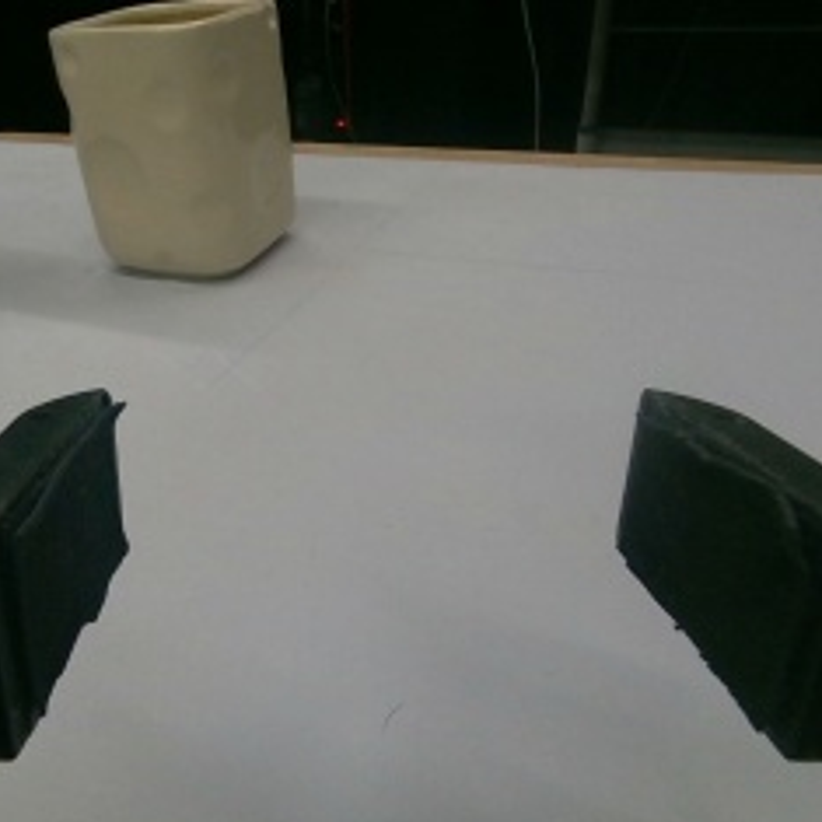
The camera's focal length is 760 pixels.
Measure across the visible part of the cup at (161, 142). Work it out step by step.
Physical span: about 9.4 cm
Edge pixels: (79, 152), (287, 129)
Apparent span = sqrt((287 - 79)^2 + (152 - 129)^2) = 209 px
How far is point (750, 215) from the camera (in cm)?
36.7
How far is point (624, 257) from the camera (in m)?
0.338
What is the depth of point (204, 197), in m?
0.324
